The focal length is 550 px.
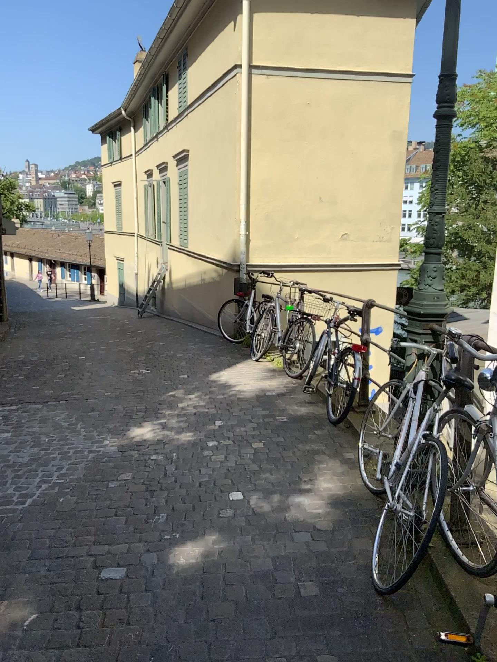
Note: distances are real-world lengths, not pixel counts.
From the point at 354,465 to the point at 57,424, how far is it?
2.52 m

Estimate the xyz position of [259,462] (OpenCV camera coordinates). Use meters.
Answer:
(0.06, 0.90, 3.72)

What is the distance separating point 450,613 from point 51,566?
1.72 meters

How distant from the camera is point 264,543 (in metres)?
2.67

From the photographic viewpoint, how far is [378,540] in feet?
8.07

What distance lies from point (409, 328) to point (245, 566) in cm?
158

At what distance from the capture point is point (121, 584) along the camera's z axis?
237 centimetres

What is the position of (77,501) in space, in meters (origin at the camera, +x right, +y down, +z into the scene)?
(-0.98, 0.99, 3.18)

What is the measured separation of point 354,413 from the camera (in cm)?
477

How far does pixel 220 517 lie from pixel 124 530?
498 mm

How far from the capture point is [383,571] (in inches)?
92.5

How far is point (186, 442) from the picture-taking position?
13.6ft

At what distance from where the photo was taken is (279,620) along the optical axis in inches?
83.4

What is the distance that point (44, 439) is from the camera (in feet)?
14.1

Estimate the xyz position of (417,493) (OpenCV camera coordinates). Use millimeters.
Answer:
(711, 702, 2361)

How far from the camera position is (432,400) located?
273 cm

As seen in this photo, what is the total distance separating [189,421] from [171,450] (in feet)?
2.31
